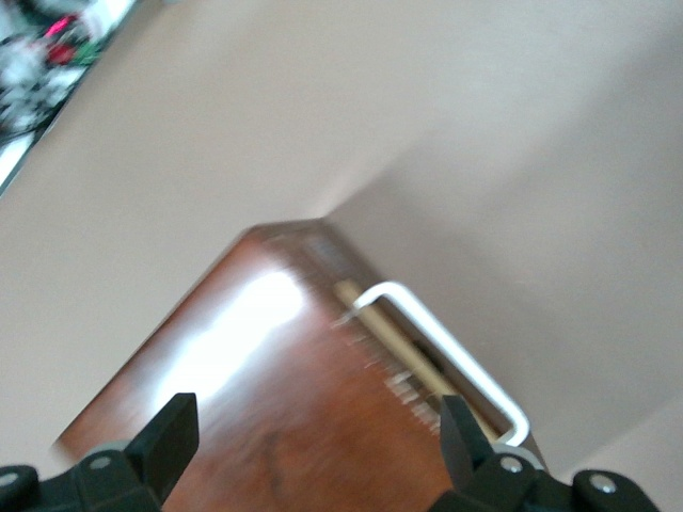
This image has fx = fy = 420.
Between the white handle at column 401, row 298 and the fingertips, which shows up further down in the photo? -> The fingertips are further down in the photo.
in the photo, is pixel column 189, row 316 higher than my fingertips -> Yes.
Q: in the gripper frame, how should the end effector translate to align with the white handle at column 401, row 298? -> Translate 5.4 centimeters to the right and 2.0 centimeters up.
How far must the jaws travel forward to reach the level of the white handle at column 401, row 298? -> Still 15.7 centimeters.
